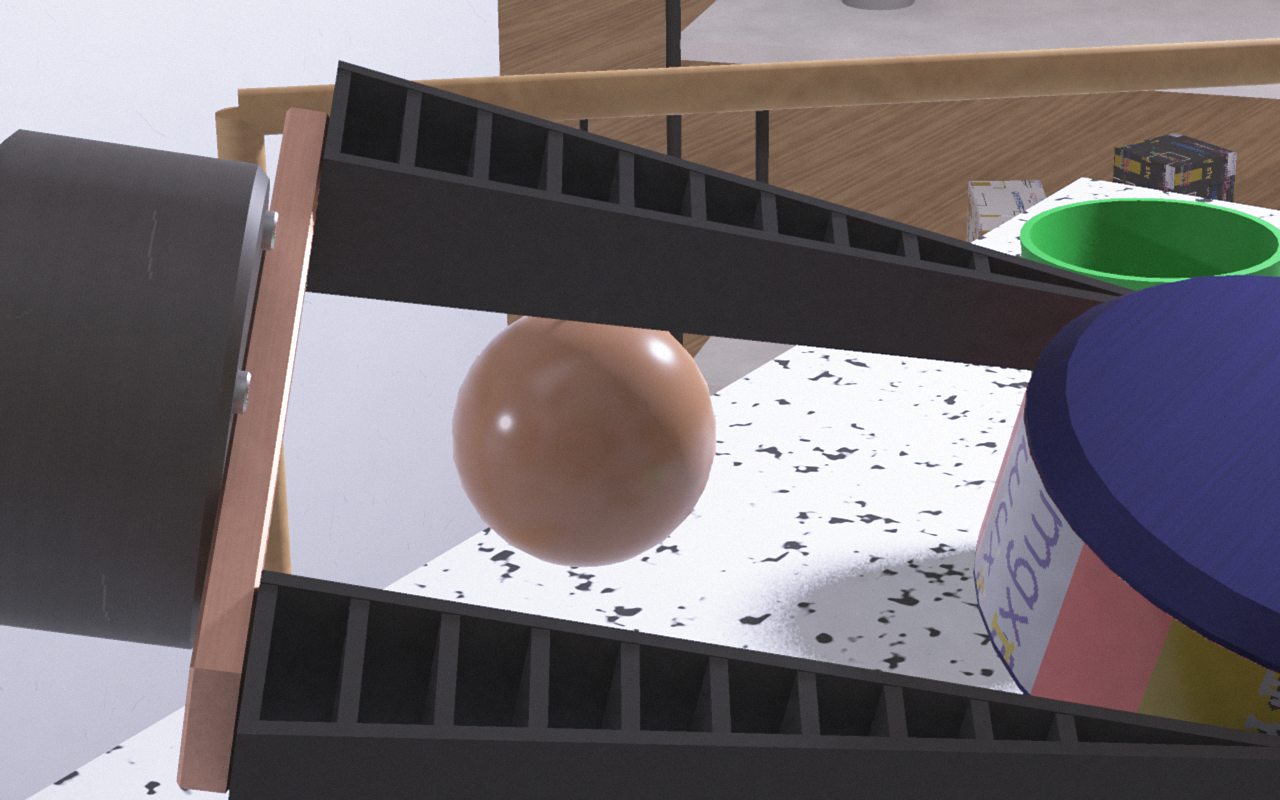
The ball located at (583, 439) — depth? 23.1 inches.
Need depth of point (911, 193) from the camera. 157.8 inches.
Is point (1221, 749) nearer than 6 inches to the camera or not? No.
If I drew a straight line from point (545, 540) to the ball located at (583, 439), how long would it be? 1.0 inches.
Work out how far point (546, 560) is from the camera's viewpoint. 24.0 inches.
